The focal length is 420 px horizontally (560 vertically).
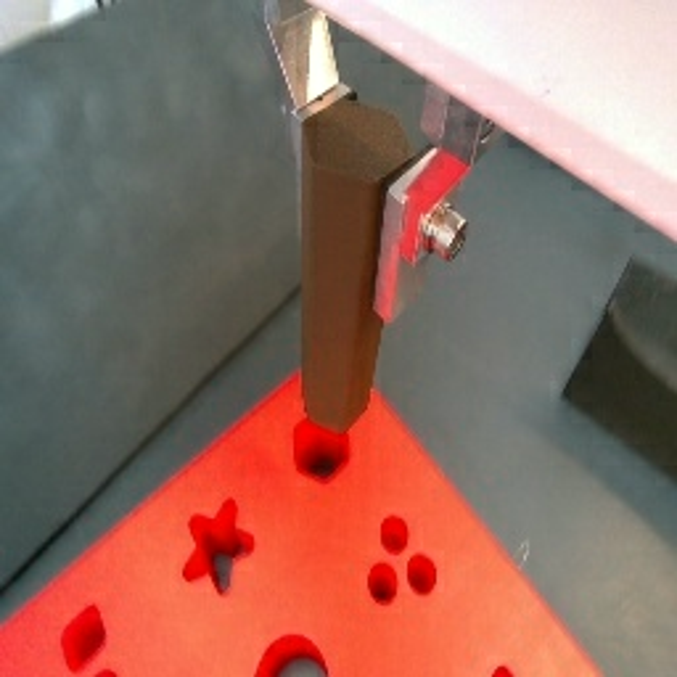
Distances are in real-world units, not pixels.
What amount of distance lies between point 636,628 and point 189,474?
0.27 m

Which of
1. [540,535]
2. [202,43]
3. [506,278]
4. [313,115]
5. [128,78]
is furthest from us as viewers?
[506,278]

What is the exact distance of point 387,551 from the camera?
23.6cm

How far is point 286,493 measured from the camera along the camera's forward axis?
23.4 cm

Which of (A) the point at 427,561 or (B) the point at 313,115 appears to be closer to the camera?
(B) the point at 313,115

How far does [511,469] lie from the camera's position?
28.8 centimetres

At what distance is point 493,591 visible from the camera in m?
0.20

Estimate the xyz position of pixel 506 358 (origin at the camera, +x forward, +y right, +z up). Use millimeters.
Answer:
(332, 142, -10)

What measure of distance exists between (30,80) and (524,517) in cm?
38.8

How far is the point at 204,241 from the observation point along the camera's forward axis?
32.6cm

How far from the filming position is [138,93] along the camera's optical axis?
0.30 metres

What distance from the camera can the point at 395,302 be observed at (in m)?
0.14

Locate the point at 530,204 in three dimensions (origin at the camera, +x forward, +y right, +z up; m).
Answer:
(0.421, 0.204, 0.105)

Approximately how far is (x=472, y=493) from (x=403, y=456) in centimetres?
7.3

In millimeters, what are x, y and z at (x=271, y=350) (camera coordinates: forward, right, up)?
(345, -49, -6)

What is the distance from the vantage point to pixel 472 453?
0.29 meters

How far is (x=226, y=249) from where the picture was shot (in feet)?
1.10

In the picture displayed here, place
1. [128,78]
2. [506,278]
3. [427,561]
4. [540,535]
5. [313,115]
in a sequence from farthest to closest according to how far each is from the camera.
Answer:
[506,278] > [128,78] > [540,535] > [427,561] > [313,115]

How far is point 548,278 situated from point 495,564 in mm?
234

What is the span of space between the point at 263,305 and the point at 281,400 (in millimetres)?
106

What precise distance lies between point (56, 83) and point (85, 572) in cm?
23.5

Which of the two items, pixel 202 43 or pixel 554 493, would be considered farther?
pixel 202 43

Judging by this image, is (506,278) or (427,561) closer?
(427,561)
